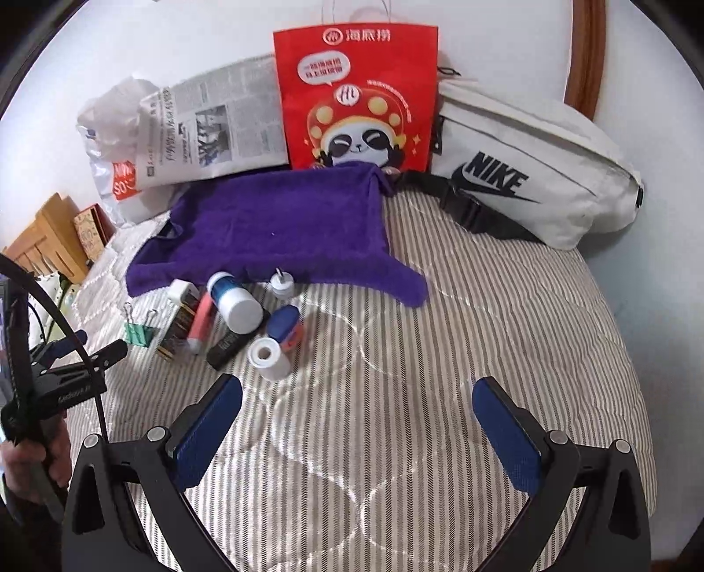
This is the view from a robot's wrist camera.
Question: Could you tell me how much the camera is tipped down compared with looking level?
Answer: 49°

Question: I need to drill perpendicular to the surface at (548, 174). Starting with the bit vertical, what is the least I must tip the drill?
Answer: 79°

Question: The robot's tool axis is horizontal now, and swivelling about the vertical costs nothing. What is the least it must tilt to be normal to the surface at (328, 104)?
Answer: 7°

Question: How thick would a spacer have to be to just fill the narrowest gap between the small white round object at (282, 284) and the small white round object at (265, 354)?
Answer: 6.1 cm

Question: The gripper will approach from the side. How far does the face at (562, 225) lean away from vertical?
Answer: 10°

